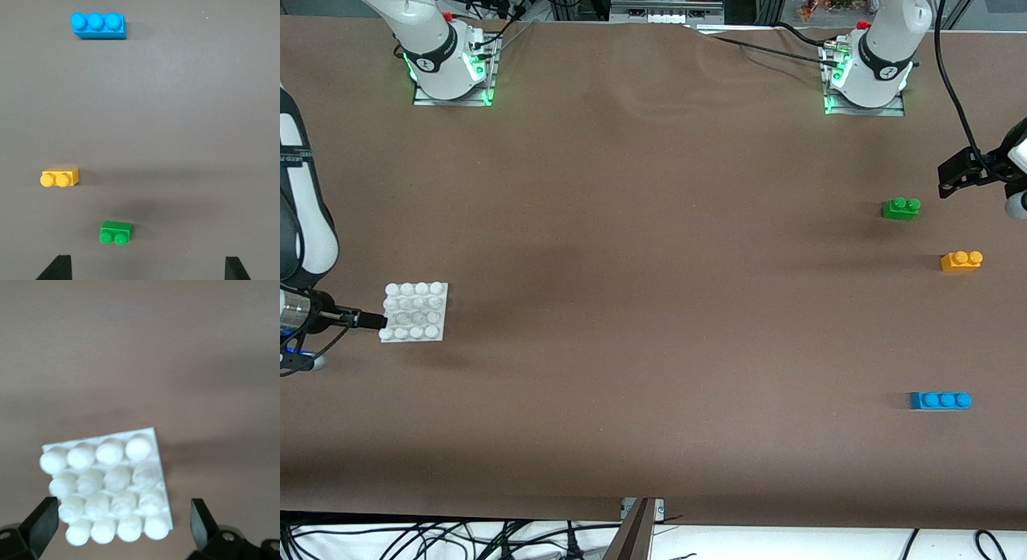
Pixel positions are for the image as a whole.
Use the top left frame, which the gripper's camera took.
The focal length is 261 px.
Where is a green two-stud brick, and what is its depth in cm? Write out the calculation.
Location: (115, 232)
Opposite edges: (100, 231), (131, 234)
Size in the image = √((131 − 100)² + (234 − 231)²) = 31 px
Actual size ≈ 6.5 cm
Depth = focal length × actual size / size in the image = 261 × 6.5 / 31 = 54.7 cm
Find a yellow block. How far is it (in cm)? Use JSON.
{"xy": [59, 177], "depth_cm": 52.0}
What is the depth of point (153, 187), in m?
0.575
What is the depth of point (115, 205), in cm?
58.3
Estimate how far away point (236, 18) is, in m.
0.507
